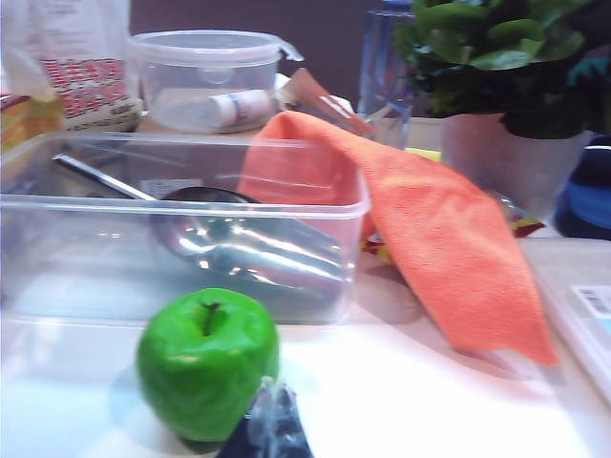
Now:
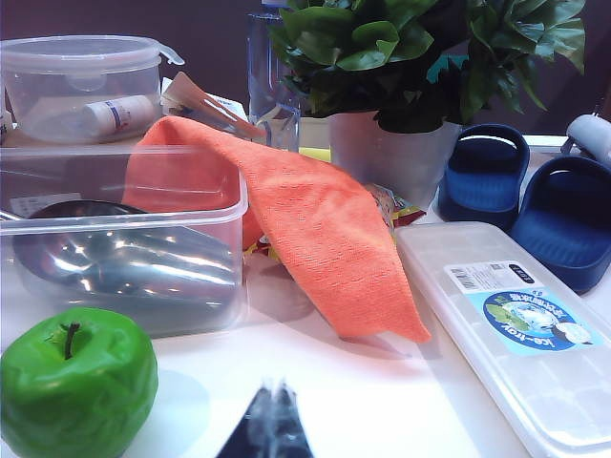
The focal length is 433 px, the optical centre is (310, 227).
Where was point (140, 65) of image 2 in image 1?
[263, 60]
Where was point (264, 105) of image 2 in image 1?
[374, 104]
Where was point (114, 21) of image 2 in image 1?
[233, 18]
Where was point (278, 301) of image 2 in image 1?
[384, 302]
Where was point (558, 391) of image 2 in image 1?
out of view
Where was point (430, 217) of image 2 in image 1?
[546, 230]
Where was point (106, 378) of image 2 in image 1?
[242, 358]
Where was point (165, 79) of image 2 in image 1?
[279, 75]
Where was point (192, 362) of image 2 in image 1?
[302, 352]
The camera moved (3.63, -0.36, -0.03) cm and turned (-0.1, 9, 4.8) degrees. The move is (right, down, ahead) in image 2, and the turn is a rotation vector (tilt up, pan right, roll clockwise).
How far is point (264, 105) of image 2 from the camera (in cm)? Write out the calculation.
Same point in image 1: (374, 104)
Lens distortion: small
With the camera's turn undone = (374, 104) rotated by (0.1, -9, -4.8) degrees = (295, 102)
Disparity in x = 295 - 264 = 31 px
Pixels from centre = 295 - 310 = -15 px
Depth = (focal length * move right - pixels from centre * move ahead) / disparity = (433 * 3.63 - (-15) * (-0.03)) / 31 = (1571.79 - 0.45) / 31 = 1571.34 / 31 = 50.7 cm
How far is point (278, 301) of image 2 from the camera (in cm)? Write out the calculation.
Same point in image 1: (384, 302)
Lens distortion: small
With the camera's turn undone = (384, 302) rotated by (0.1, -9, -4.8) degrees = (321, 297)
Disparity in x = 321 - 278 = 43 px
Pixels from centre = 321 - 310 = 11 px
Depth = (focal length * move right - pixels from centre * move ahead) / disparity = (433 * 3.63 - 11 * (-0.03)) / 43 = (1571.79 - (-0.33)) / 43 = 1572.12 / 43 = 36.6 cm
